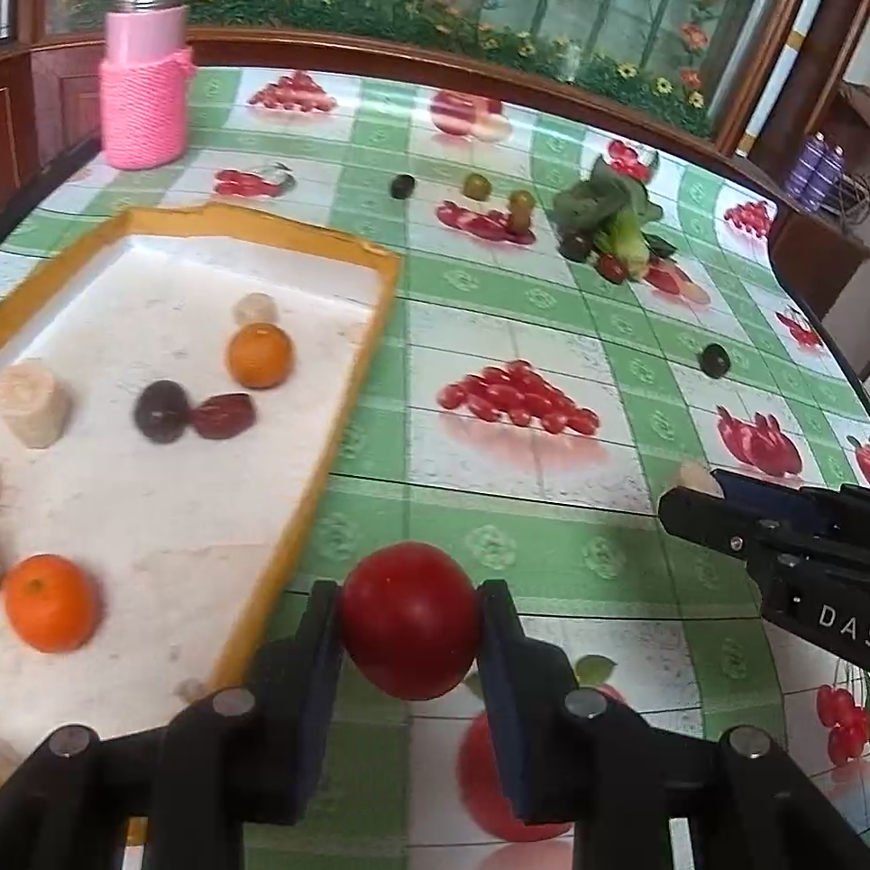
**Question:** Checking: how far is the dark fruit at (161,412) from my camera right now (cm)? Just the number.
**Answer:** 22.2

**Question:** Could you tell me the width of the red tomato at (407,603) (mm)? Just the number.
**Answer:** 27

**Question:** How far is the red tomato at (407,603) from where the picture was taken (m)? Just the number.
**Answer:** 0.101

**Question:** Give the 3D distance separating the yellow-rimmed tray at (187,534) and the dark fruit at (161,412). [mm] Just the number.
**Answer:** 55

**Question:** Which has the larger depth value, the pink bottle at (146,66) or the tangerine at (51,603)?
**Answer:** pink bottle

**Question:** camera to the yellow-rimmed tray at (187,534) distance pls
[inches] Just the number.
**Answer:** 8.2

